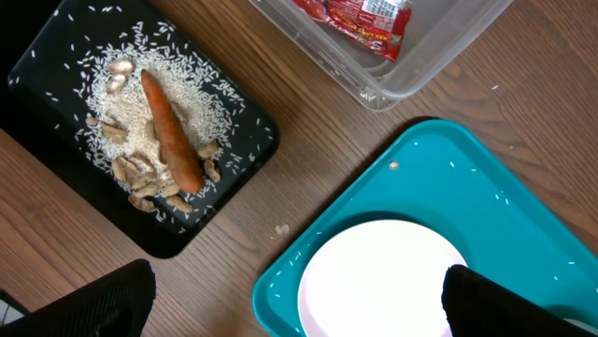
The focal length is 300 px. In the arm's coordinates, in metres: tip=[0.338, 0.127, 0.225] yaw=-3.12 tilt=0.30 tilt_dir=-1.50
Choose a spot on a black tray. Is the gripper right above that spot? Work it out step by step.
Black tray: at (238, 131)
Going straight down, the gripper lands at: (302, 167)
Offset right in the picture: about -0.066 m
Offset up in the picture: about 0.037 m
Picture right, in the arm's axes = (cos(yaw), sin(yaw)) = (cos(-3.12), sin(-3.12)) = (-1.000, -0.022)
Picture up, in the arm's axes = (-sin(yaw), cos(yaw)) = (0.022, -1.000)
Move = offset right * picture right + offset up * picture up = -0.066 * (-1.000, -0.022) + 0.037 * (0.022, -1.000) = (0.067, -0.036) m
Target = tip + move = (0.338, 0.127) + (0.067, -0.036) = (0.405, 0.091) m
Length of the move = sqrt(0.067^2 + (-0.036)^2) = 0.076 m
Lined up (within 0.02 m)? 0.076 >= 0.02, so no
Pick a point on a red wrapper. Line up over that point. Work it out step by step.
Red wrapper: at (360, 19)
Going straight down, the gripper lands at: (302, 167)
Offset right in the picture: about 0.051 m
Offset up in the picture: about 0.140 m
Picture right, in the arm's axes = (cos(yaw), sin(yaw)) = (cos(-3.12), sin(-3.12)) = (-1.000, -0.022)
Picture up, in the arm's axes = (-sin(yaw), cos(yaw)) = (0.022, -1.000)
Move = offset right * picture right + offset up * picture up = 0.051 * (-1.000, -0.022) + 0.140 * (0.022, -1.000) = (-0.048, -0.141) m
Target = tip + move = (0.338, 0.127) + (-0.048, -0.141) = (0.290, -0.014) m
Length of the move = sqrt((-0.048)^2 + (-0.141)^2) = 0.149 m
Lined up already (within 0.02 m)? 0.149 >= 0.02, so no
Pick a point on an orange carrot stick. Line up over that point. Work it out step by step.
Orange carrot stick: at (171, 131)
Going straight down, the gripper lands at: (302, 167)
Offset right in the picture: about -0.129 m
Offset up in the picture: about 0.038 m
Picture right, in the arm's axes = (cos(yaw), sin(yaw)) = (cos(-3.12), sin(-3.12)) = (-1.000, -0.022)
Picture up, in the arm's axes = (-sin(yaw), cos(yaw)) = (0.022, -1.000)
Move = offset right * picture right + offset up * picture up = -0.129 * (-1.000, -0.022) + 0.038 * (0.022, -1.000) = (0.130, -0.035) m
Target = tip + move = (0.338, 0.127) + (0.130, -0.035) = (0.468, 0.092) m
Length of the move = sqrt(0.130^2 + (-0.035)^2) = 0.135 m
Lined up already (within 0.02 m)? 0.135 >= 0.02, so no
